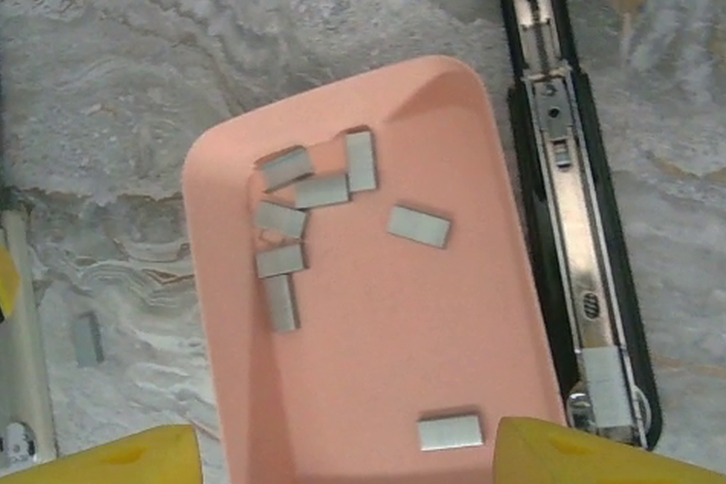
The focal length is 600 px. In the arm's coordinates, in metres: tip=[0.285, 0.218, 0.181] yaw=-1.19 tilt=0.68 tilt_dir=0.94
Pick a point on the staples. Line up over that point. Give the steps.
Staples: pixel (320, 190)
Going straight down, the gripper lands at: (504, 355)
Gap right in the picture ≈ -0.077 m
Gap up in the picture ≈ 0.073 m
Picture right, in the arm's axes = (cos(yaw), sin(yaw)) = (cos(-1.19), sin(-1.19)) = (0.372, -0.928)
Picture up, in the arm's axes = (-sin(yaw), cos(yaw)) = (0.928, 0.372)
Move = gap right × picture right + gap up × picture up = -0.077 × (0.372, -0.928) + 0.073 × (0.928, 0.372) = (0.039, 0.099) m
New position = tip + move = (0.285, 0.218) + (0.039, 0.099) = (0.324, 0.317) m
Distance to move = √(0.039² + 0.099²) = 0.106 m
Already lined up (within 0.02 m)? 0.106 ≥ 0.02, so no
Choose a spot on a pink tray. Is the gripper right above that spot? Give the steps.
Pink tray: pixel (355, 379)
Going straight down, the gripper lands at: (504, 355)
Gap right in the picture ≈ -0.065 m
Gap up in the picture ≈ -0.012 m
Picture right, in the arm's axes = (cos(yaw), sin(yaw)) = (cos(-1.19), sin(-1.19)) = (0.372, -0.928)
Picture up, in the arm's axes = (-sin(yaw), cos(yaw)) = (0.928, 0.372)
Move = gap right × picture right + gap up × picture up = -0.065 × (0.372, -0.928) + (-0.012) × (0.928, 0.372) = (-0.035, 0.056) m
New position = tip + move = (0.285, 0.218) + (-0.035, 0.056) = (0.250, 0.274) m
Distance to move = √((-0.035)² + 0.056²) = 0.066 m
Lined up (within 0.02 m)? 0.066 ≥ 0.02, so no
